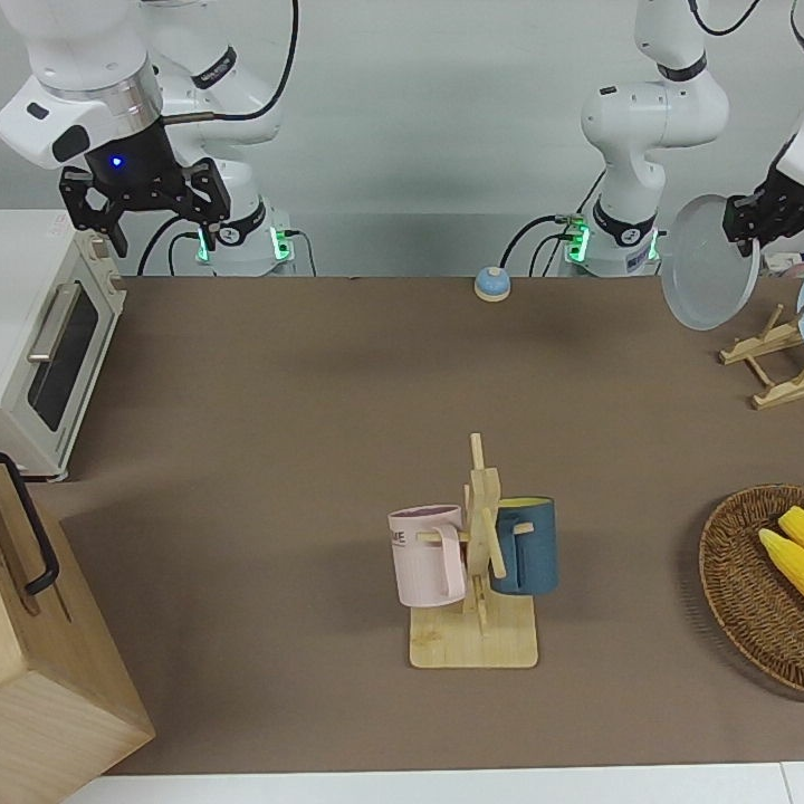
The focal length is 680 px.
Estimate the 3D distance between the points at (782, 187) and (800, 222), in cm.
10.0
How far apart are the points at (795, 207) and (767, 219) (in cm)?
3.2
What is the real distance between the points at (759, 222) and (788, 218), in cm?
3.2
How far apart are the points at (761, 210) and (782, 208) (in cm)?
2.3
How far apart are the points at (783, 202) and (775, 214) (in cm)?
1.6
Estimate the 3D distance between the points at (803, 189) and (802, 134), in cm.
7.6
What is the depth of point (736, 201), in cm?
81.4
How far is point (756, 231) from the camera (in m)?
0.847
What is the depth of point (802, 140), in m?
0.698
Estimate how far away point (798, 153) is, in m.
0.694
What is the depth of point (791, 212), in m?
0.818
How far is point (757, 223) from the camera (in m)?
0.839
